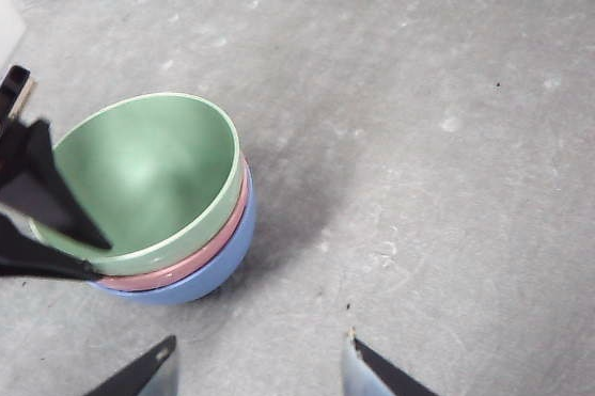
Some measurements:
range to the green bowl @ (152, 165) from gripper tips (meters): 0.29
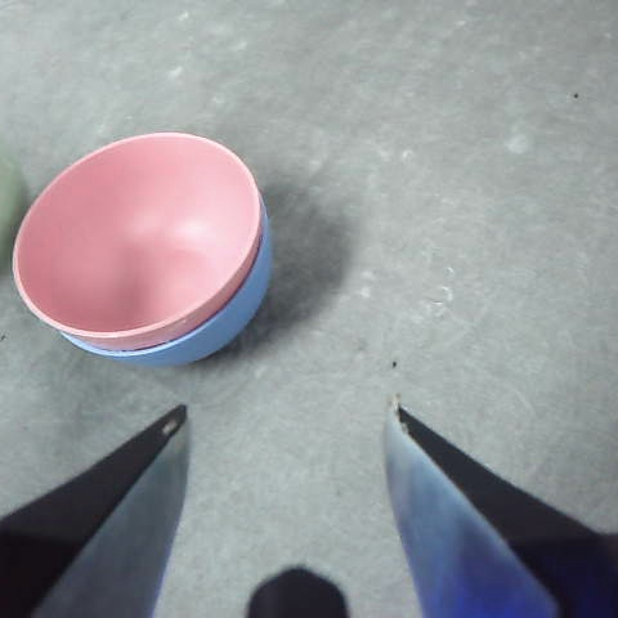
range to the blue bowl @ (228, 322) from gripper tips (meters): 0.20
